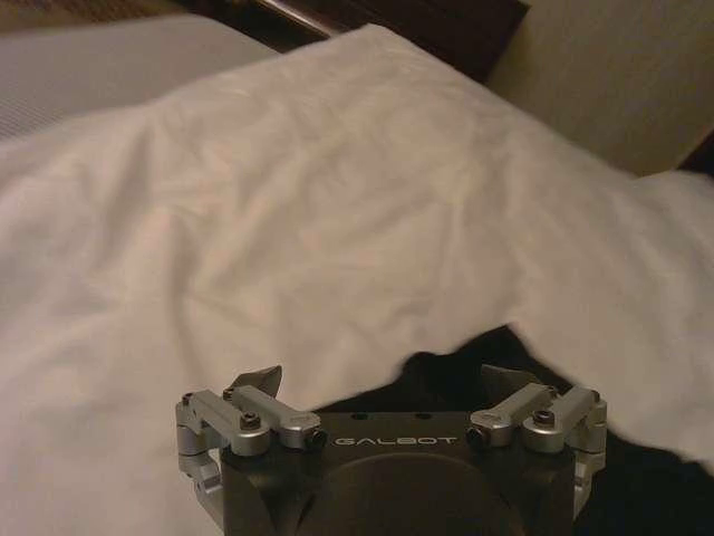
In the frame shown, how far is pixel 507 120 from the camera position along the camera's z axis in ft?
3.762

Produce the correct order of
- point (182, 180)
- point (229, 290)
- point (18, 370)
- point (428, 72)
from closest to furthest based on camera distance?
point (18, 370) < point (229, 290) < point (182, 180) < point (428, 72)

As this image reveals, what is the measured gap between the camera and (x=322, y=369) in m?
0.282

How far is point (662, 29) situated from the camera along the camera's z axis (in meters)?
2.669

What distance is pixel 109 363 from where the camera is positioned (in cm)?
22.9

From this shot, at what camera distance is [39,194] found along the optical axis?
0.304m

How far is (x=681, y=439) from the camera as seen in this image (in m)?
0.438

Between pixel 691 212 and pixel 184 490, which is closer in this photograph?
pixel 184 490

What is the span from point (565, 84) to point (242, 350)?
10.910 ft

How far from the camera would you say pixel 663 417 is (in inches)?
17.67

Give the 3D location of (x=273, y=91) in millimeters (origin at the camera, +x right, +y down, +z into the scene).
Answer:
(-124, -271, 652)

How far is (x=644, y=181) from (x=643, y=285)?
101.9 centimetres

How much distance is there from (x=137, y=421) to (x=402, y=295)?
0.247 metres

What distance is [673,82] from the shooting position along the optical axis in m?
2.801

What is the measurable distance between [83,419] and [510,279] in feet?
1.429

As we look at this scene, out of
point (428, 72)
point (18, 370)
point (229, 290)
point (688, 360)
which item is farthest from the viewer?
point (428, 72)

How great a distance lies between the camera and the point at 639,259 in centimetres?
74.0

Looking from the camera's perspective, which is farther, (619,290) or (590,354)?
(619,290)

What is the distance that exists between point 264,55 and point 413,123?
0.723m

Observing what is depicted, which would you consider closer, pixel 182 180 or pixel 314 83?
pixel 182 180

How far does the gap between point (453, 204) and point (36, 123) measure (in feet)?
2.123

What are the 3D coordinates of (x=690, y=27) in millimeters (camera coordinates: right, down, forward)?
(2012, -1484, 2639)

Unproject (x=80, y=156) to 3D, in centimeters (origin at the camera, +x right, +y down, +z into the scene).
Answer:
(-22.8, -9.6, 36.0)
